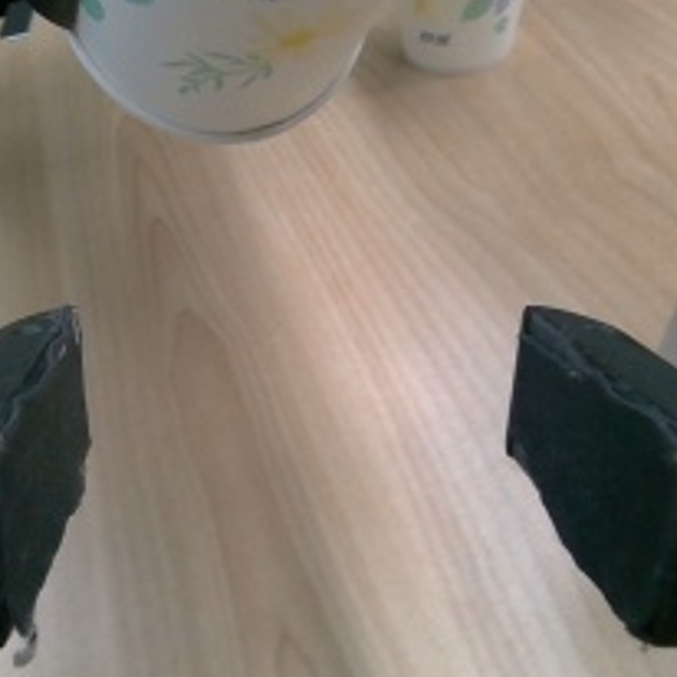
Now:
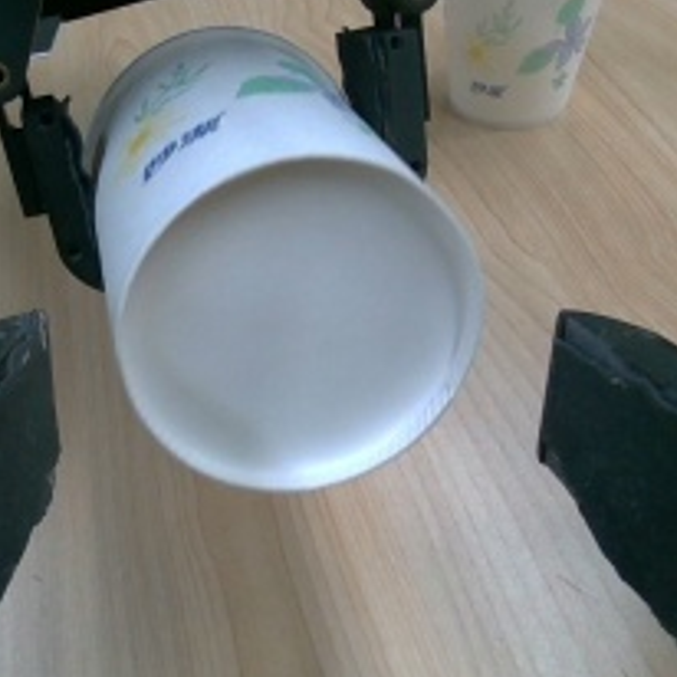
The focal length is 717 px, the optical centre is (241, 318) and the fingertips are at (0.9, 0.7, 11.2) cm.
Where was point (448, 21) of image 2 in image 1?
out of view
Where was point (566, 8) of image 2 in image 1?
out of view
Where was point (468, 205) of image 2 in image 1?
[420, 146]
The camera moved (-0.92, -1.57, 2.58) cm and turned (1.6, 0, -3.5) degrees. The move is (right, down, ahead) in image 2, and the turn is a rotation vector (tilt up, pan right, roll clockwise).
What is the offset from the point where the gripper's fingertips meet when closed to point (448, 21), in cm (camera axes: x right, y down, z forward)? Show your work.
In image 1: out of view, so can't triangulate
Estimated depth ≈ 30.0 cm
Right of the camera = (x - centre x) · depth / focal length = (448 - 241) · 30.0 / 717 = 8.7 cm
Down from the camera = (y - centre y) · depth / focal length = (21 - 318) · 30.0 / 717 = -12.4 cm
From the fingertips = (right, down, depth) - fingertips = (8.7, -12.4, 30.0) - (0.9, 0.7, 11.2) = (7.8, -13.1, 18.8) cm
Between the fingers? no
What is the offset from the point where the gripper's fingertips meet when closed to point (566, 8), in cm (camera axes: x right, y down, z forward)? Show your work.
In image 1: out of view, so can't triangulate
Estimated depth ≈ 27.2 cm
Right of the camera ≈ 12.5 cm
Down from the camera ≈ -11.9 cm
From the fingertips = (right, down, depth) - fingertips = (12.5, -11.9, 27.2) - (0.9, 0.7, 11.2) = (11.6, -12.6, 16.0) cm
Between the fingers? no
